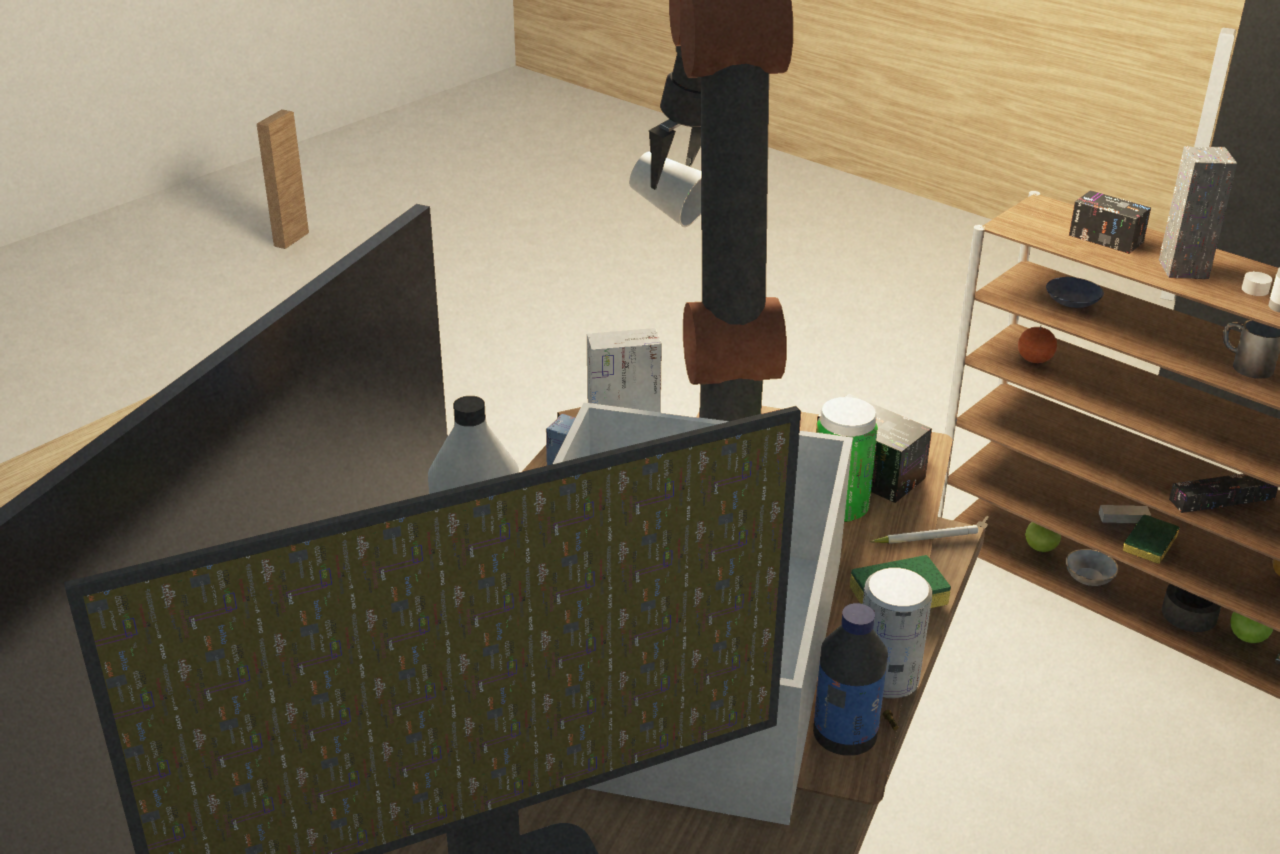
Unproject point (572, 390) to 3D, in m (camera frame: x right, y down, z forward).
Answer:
(-0.170, -0.092, 3.695)

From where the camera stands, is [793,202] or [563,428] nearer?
[563,428]

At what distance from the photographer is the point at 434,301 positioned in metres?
1.92

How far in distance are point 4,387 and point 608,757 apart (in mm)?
2969

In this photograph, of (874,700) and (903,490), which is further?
(903,490)

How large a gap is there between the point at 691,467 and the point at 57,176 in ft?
12.67

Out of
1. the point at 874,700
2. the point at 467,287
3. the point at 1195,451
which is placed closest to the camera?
the point at 874,700

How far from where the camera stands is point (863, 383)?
3.73 metres

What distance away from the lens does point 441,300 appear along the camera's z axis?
13.417 ft

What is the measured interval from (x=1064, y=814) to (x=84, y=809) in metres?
1.69

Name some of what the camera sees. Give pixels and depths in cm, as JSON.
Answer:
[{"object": "cup", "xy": [670, 189], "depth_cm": 209.1}, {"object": "pen", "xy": [928, 535], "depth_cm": 170.9}]

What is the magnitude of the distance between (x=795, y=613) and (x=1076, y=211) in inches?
56.58

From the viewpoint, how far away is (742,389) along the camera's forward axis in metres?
1.73

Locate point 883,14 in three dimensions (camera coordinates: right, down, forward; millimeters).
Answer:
(747, -1265, 4513)

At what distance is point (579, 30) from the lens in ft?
17.71

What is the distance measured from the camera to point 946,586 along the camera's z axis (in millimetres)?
1602

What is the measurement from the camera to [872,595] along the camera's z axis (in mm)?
1440

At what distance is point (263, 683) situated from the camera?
3.312 feet
